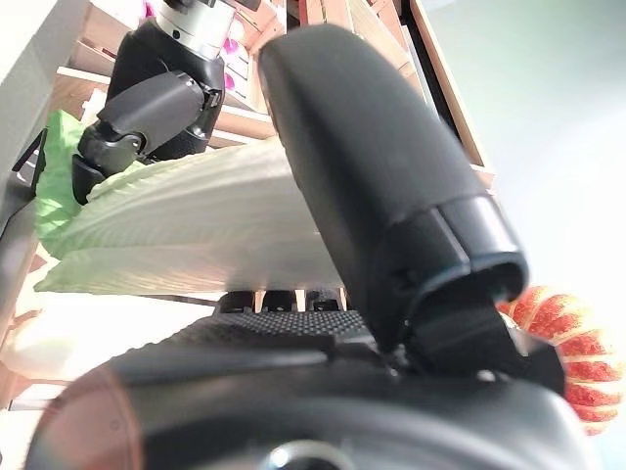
- point (136, 105) camera depth: 19.0 cm
- straight-line distance point (174, 45) to point (201, 88): 3.5 cm
- depth reading for point (174, 45): 22.3 cm
- camera depth of point (95, 31): 45.4 cm
- point (114, 40) observed depth: 46.8 cm
